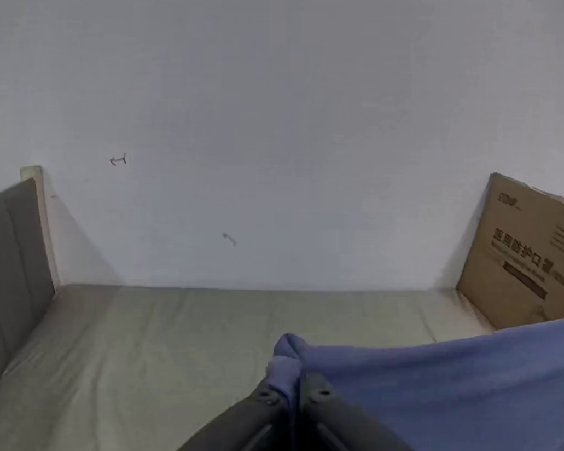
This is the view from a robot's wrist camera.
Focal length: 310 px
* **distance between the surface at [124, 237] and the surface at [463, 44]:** 48.6 in
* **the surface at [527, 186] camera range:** 32.8 in
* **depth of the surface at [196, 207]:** 34.3 in
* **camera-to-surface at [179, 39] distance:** 27.6 in
